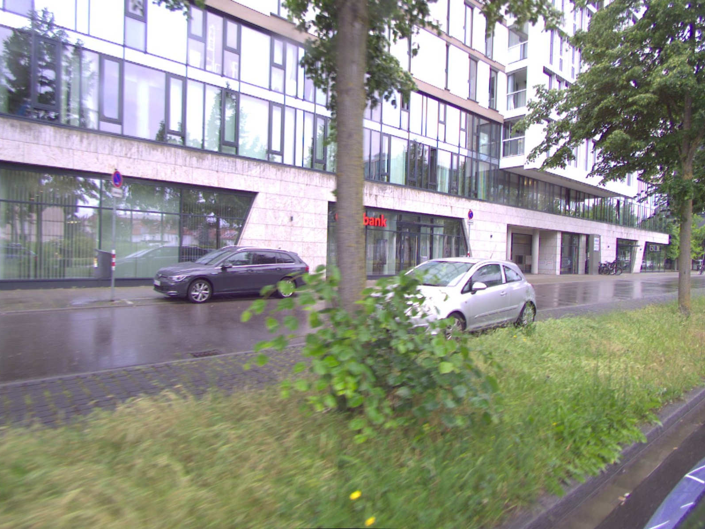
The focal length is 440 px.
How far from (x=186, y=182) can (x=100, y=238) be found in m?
3.38

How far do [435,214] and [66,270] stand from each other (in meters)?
17.8

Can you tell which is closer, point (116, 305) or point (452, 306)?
point (452, 306)

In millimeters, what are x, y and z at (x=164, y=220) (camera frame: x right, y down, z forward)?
(-6736, -1522, 15540)

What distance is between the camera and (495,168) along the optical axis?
28645mm

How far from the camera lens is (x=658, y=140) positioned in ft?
34.8

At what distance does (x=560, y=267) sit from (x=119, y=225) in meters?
31.9

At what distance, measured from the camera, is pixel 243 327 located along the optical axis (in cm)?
859

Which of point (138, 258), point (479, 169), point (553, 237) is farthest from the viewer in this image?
point (553, 237)

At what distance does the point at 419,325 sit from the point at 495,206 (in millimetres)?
23304

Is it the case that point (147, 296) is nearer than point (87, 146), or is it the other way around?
point (147, 296)

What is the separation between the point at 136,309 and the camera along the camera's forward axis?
10025mm

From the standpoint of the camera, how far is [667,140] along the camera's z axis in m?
10.3

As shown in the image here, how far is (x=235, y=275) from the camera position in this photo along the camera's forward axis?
39.7 feet

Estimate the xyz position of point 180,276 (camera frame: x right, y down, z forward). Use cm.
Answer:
(-443, 30, 1120)

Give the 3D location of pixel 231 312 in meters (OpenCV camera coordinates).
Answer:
(-2.86, 1.10, 10.31)

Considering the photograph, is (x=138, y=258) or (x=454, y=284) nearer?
(x=454, y=284)

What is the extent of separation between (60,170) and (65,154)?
1.65 feet

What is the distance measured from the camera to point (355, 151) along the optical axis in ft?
11.2

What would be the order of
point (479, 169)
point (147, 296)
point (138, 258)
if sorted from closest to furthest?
1. point (147, 296)
2. point (138, 258)
3. point (479, 169)

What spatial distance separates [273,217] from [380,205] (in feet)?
19.8

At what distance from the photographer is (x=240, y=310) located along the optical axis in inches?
420

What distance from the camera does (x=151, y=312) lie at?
974 centimetres
